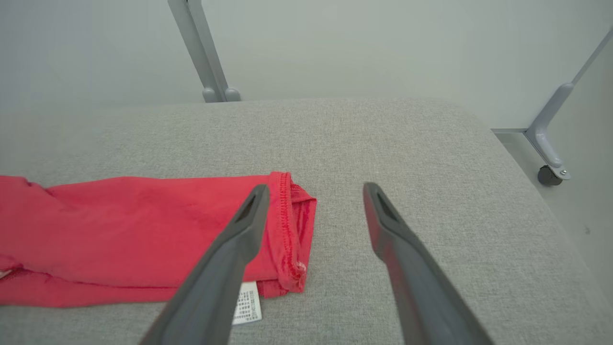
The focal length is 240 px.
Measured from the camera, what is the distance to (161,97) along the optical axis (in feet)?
2.339

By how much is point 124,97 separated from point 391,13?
0.791 meters

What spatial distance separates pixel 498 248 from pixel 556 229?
0.079 m

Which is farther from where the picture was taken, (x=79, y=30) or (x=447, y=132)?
(x=79, y=30)

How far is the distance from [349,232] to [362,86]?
532 millimetres

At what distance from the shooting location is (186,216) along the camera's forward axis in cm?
21.6

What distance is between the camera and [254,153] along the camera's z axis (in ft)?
0.974

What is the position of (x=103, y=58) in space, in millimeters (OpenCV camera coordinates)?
(-559, -314, 623)

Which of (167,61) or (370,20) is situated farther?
(167,61)

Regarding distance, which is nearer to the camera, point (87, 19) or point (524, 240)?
point (524, 240)

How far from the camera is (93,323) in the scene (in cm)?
18.1

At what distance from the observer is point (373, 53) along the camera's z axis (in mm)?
584

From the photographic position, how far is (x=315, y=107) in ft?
1.233

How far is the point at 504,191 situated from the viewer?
0.258 metres

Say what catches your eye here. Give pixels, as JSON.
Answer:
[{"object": "floor", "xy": [565, 201]}]

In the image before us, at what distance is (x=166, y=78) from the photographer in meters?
0.664

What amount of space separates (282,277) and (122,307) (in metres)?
0.137

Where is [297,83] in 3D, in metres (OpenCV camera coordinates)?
(-0.024, -0.247, 0.652)
